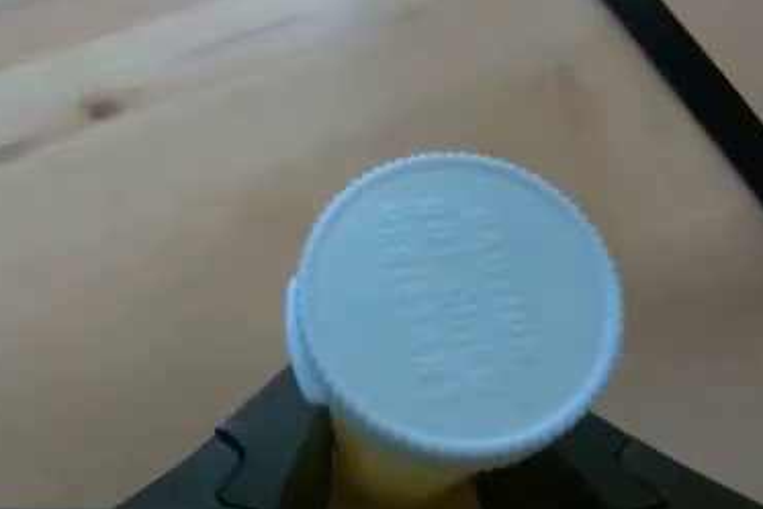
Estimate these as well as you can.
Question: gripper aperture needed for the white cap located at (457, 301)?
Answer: 3 centimeters.

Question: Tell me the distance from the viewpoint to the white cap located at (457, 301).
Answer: 6 centimeters.

